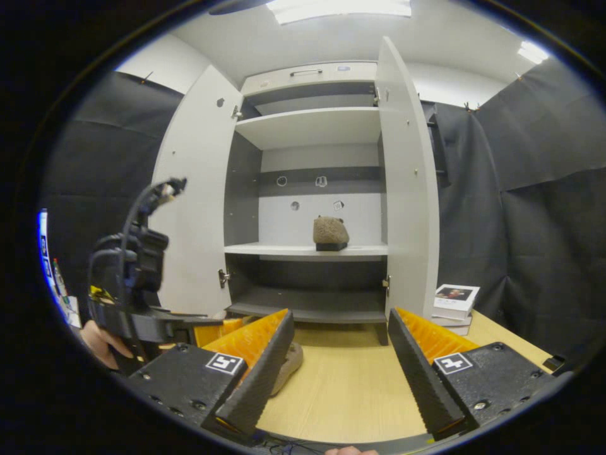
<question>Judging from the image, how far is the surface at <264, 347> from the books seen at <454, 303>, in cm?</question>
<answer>61.6 centimetres</answer>
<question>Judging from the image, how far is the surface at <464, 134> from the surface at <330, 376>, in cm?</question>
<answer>143.9 centimetres</answer>
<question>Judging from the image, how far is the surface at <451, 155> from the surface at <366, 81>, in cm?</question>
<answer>74.3 centimetres</answer>
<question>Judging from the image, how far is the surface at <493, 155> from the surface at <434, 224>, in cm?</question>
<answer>115.6 centimetres</answer>
